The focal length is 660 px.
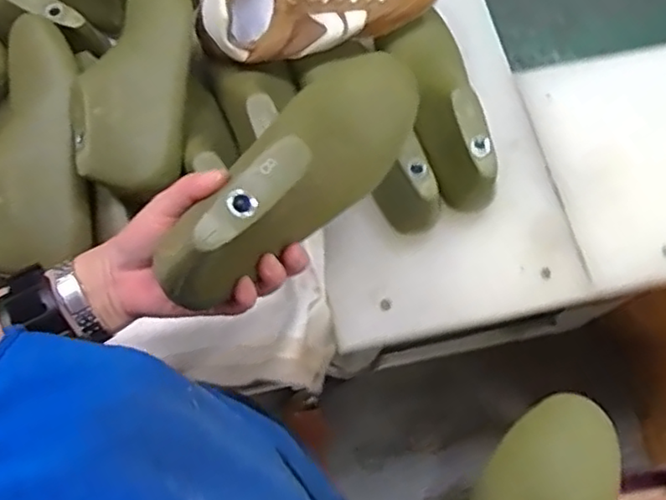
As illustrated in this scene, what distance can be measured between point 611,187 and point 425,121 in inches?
8.58

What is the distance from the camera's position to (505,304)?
631mm

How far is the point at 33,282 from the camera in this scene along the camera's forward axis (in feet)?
1.365

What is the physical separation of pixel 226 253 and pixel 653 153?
0.521 metres

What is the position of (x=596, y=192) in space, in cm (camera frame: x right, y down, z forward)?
(26.2, -5.8, 67.8)

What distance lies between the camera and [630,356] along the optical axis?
1519 mm

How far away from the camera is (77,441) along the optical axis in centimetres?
24.7

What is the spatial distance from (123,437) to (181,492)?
1.25 inches

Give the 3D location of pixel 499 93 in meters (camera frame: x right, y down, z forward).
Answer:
(0.172, -0.163, 0.693)

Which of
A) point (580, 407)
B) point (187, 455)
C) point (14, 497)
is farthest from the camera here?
point (580, 407)

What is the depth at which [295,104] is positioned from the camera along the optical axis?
0.450 meters

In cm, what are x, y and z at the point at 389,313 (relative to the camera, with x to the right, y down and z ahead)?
(5.2, 5.8, 62.3)

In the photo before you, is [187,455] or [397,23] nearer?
[187,455]

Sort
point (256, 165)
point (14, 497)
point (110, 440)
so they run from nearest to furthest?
1. point (14, 497)
2. point (110, 440)
3. point (256, 165)

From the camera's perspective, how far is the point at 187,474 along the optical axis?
0.891 ft

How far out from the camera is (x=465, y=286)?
0.633 m

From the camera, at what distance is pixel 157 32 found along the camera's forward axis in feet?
1.863

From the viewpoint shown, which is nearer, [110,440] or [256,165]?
[110,440]

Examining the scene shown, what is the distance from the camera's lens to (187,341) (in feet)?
2.010

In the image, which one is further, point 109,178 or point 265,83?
point 265,83

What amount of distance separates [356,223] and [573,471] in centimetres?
27.6

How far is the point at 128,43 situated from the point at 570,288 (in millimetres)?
465

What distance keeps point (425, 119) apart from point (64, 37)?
35.5 cm
